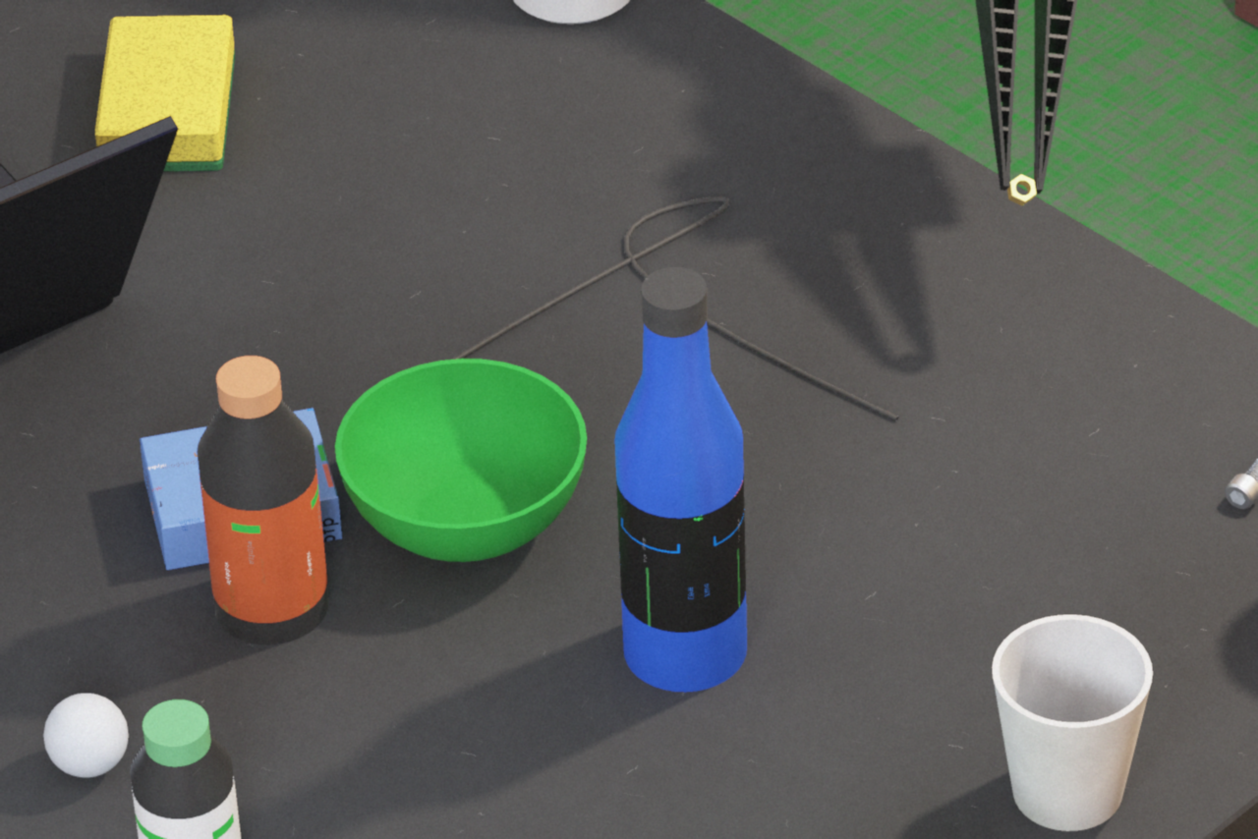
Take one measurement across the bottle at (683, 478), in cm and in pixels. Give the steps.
Real size ~ 5.9 cm
Edges: (616, 481), (743, 477)
Size in pixels = sqrt((743 - 616)**2 + (481 - 477)**2) = 127 px
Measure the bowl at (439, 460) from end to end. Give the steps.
Real size ~ 12.2 cm
Edges: (336, 460), (583, 460)
Size in pixels = 583 - 336 = 247 px
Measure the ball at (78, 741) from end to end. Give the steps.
Real size ~ 3.9 cm
Edges: (56, 764), (115, 705)
Size in pixels = sqrt((115 - 56)**2 + (764 - 705)**2) = 83 px
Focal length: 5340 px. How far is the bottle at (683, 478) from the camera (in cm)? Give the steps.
Distance from the camera = focal length * real size / size in pixels = 5340 * 5.9 / 127 = 248.1 cm
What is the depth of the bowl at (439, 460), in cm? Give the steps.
Distance from the camera = focal length * real size / size in pixels = 5340 * 12.2 / 247 = 263.8 cm
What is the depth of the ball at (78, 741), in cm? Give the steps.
Distance from the camera = focal length * real size / size in pixels = 5340 * 3.9 / 83 = 250.9 cm
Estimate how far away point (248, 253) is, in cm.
282.5
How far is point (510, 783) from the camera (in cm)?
253.2
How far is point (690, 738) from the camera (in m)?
2.550
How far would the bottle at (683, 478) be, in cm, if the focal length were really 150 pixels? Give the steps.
Distance from the camera = focal length * real size / size in pixels = 150 * 5.9 / 127 = 7.0 cm
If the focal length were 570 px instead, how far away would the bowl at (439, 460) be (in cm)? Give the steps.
Distance from the camera = focal length * real size / size in pixels = 570 * 12.2 / 247 = 28.2 cm
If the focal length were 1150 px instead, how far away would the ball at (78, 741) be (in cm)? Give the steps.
Distance from the camera = focal length * real size / size in pixels = 1150 * 3.9 / 83 = 54.0 cm
